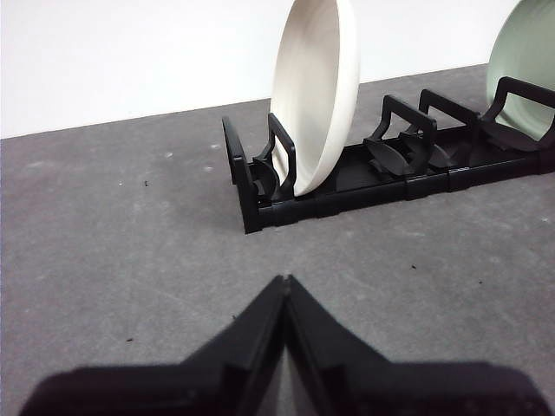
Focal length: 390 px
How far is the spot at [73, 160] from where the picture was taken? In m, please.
0.551 m
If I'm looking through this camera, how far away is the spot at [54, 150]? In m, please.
0.589 m
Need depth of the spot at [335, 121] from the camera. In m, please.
0.299 m
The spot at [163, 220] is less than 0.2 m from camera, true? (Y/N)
N
